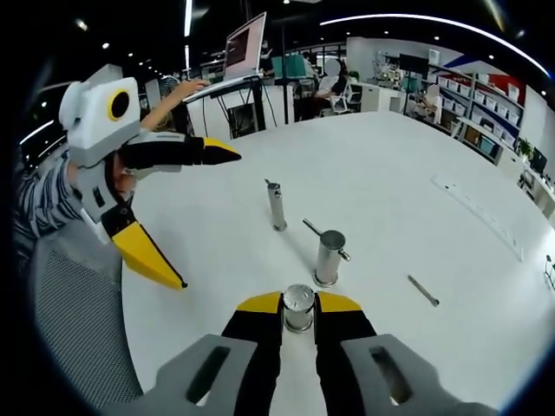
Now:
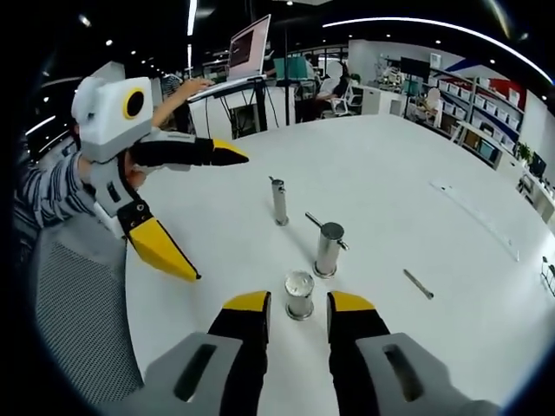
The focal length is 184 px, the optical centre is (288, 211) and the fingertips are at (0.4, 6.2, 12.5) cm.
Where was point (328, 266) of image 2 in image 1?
[328, 275]
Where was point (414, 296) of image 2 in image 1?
[419, 303]
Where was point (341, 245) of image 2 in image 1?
[342, 255]
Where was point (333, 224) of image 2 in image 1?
[334, 232]
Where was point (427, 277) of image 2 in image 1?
[431, 282]
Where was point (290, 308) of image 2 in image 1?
[288, 321]
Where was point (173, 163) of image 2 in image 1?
[163, 164]
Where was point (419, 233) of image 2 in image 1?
[422, 235]
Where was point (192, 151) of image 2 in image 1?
[182, 150]
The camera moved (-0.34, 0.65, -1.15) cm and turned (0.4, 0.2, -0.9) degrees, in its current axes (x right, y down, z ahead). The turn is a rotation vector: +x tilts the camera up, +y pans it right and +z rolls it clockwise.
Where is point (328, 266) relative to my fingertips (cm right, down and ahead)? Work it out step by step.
Match in image 1: (328, 275)
Lens distortion: too large to triangulate
Depth by eye ≈ 17.0 cm
Right of the camera ≈ 3.8 cm
Down from the camera ≈ 5.3 cm
From the fingertips = (right, down, depth) − fingertips = (3.8, 5.3, 17.0) − (0.4, 6.2, 12.5) = (3.4, -0.9, 4.5) cm
Between the fingers? no
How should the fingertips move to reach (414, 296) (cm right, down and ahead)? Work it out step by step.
Match in image 1: (419, 303)
Lens distortion: too large to triangulate
Depth by eye ≈ 15.1 cm
Right of the camera ≈ 13.9 cm
Down from the camera ≈ 9.3 cm
From the fingertips = (right, down, depth) − fingertips = (13.9, 9.3, 15.1) − (0.4, 6.2, 12.5) = (13.5, 3.1, 2.6) cm
Between the fingers? no
